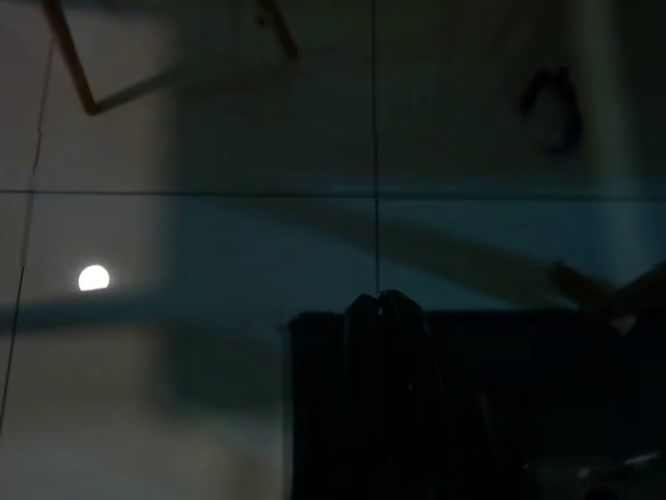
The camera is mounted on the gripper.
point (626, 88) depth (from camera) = 0.81 m
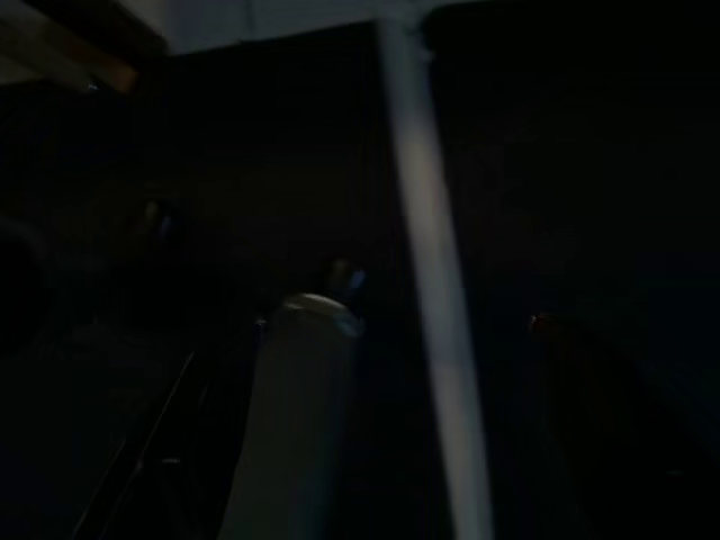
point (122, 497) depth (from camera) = 0.06 m
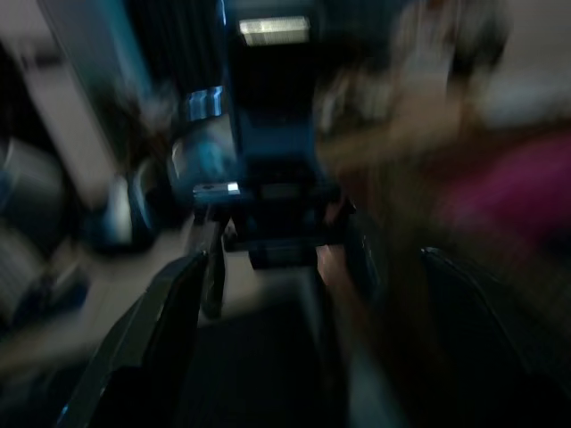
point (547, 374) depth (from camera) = 0.06 m
